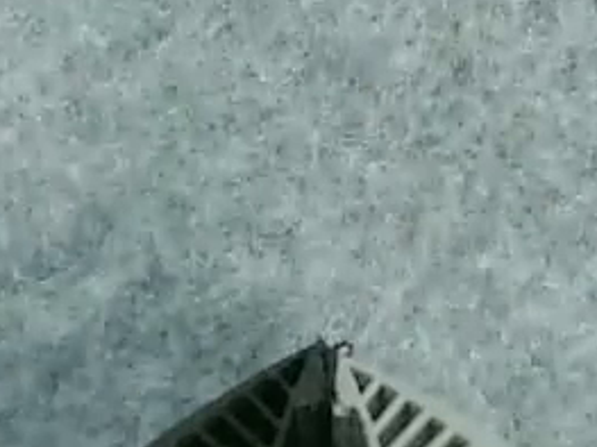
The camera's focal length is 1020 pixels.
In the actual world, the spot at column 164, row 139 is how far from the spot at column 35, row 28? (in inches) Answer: approx. 1 inch
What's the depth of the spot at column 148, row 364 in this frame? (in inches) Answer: approx. 6 inches
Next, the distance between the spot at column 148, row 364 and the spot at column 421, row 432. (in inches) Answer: approx. 2 inches
